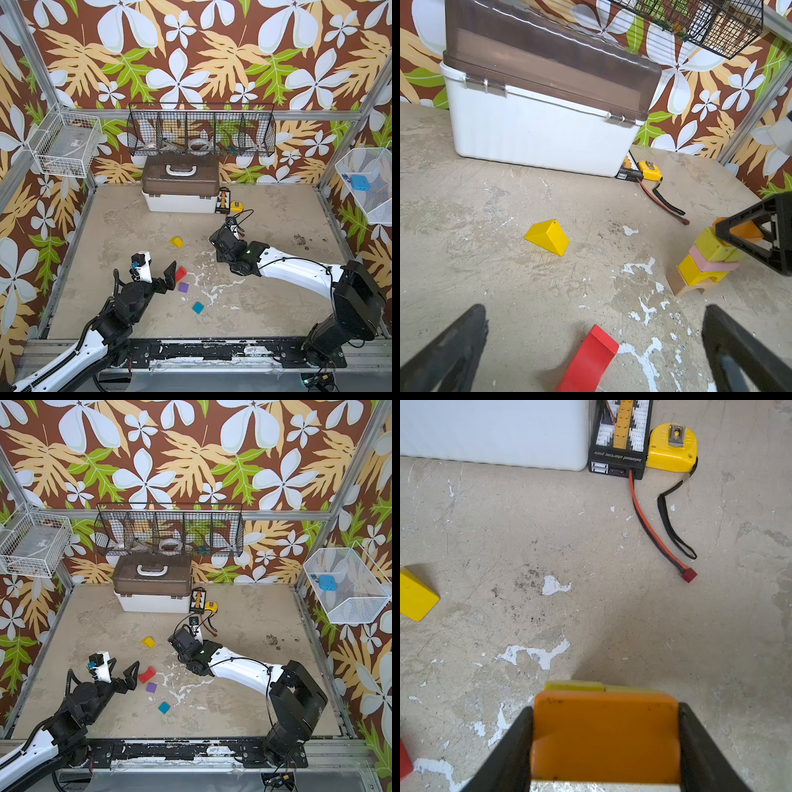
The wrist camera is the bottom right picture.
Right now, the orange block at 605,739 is 8 millimeters from the gripper tips.
